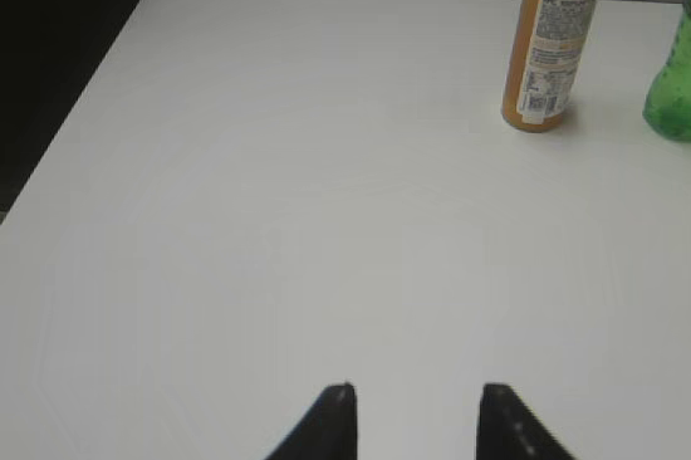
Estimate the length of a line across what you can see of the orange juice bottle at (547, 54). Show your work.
Real size: about 5.0 cm
Endpoints: (511, 47), (579, 61)
Size in pixels = sqrt((579 - 511)^2 + (61 - 47)^2) = 69 px
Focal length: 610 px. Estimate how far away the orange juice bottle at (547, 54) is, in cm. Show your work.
Depth = focal length * real size / size in pixels = 610 * 5.0 / 69 = 44.2 cm
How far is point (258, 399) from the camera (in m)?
0.34
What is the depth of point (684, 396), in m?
0.35
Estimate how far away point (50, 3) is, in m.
0.59
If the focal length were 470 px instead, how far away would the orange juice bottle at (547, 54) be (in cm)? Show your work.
Depth = focal length * real size / size in pixels = 470 * 5.0 / 69 = 34.1 cm
